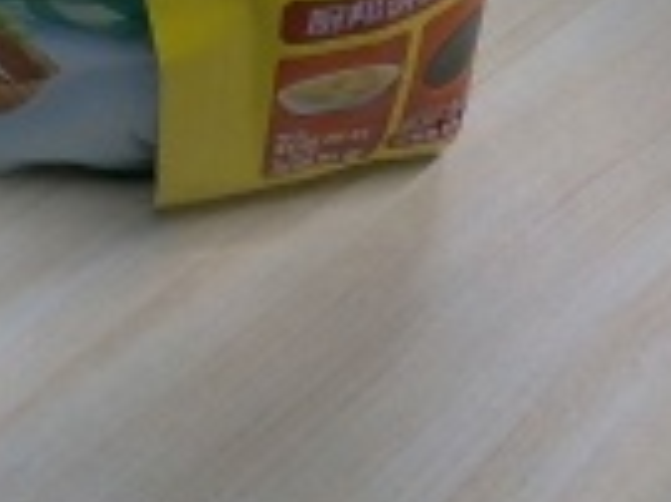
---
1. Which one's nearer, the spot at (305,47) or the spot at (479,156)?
The spot at (305,47)
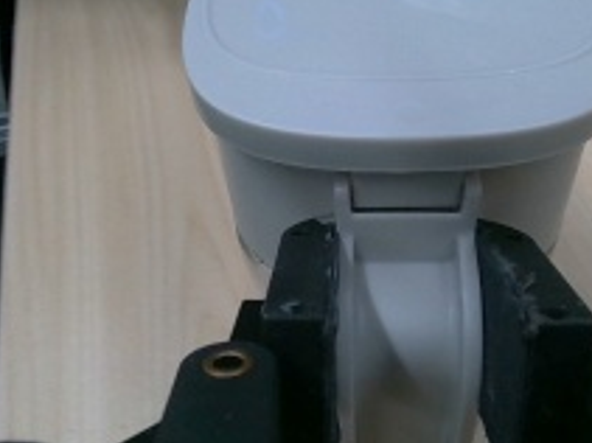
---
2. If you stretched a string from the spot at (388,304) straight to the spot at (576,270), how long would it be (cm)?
13.9 cm
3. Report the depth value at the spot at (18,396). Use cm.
19.3 cm
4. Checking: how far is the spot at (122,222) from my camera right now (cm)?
23.3 cm
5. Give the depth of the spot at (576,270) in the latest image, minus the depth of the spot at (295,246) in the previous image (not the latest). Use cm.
4.5 cm
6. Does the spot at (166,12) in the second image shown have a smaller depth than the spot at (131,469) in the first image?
No
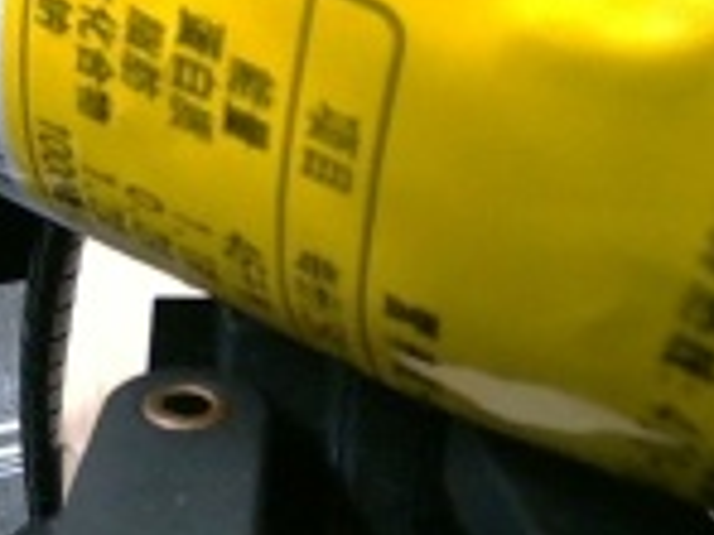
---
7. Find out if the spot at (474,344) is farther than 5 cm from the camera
Yes
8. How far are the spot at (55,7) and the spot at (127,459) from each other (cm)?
2.9 cm
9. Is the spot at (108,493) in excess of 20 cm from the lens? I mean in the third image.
No
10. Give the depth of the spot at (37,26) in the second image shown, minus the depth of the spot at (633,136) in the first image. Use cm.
14.3 cm
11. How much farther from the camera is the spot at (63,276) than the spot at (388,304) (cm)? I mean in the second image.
13.1 cm
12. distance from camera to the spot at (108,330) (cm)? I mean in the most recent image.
31.0 cm
